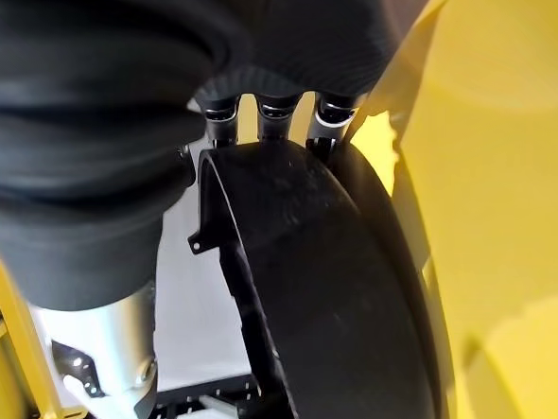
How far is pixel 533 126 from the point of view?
0.075 meters

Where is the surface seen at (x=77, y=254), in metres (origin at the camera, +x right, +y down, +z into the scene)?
(-0.046, 0.010, 0.064)

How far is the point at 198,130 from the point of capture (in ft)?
0.207

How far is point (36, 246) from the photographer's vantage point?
59mm

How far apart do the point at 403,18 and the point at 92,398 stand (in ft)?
0.486

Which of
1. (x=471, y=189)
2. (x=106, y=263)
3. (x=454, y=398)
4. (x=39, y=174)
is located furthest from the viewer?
(x=454, y=398)

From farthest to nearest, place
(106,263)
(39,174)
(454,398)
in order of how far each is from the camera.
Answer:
1. (454,398)
2. (106,263)
3. (39,174)

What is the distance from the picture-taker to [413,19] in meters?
0.070

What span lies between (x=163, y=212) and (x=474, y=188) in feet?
0.286

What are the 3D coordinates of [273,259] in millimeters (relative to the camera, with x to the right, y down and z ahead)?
(-2, 15, 88)

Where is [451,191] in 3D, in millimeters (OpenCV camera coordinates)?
(54, -5, 99)

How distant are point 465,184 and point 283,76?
63mm

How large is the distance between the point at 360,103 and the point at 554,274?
0.076 meters

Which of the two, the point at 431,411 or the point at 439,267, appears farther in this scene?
the point at 439,267

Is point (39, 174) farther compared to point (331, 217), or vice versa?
point (331, 217)

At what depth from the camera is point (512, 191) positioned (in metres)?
0.082

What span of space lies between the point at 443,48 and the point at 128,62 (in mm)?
89

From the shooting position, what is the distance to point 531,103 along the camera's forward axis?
0.247 feet

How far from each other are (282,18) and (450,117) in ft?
0.199

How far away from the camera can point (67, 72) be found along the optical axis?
42 millimetres

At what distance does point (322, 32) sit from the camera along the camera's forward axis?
6.8cm

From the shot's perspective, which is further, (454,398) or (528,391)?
(454,398)

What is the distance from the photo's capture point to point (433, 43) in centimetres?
9.7
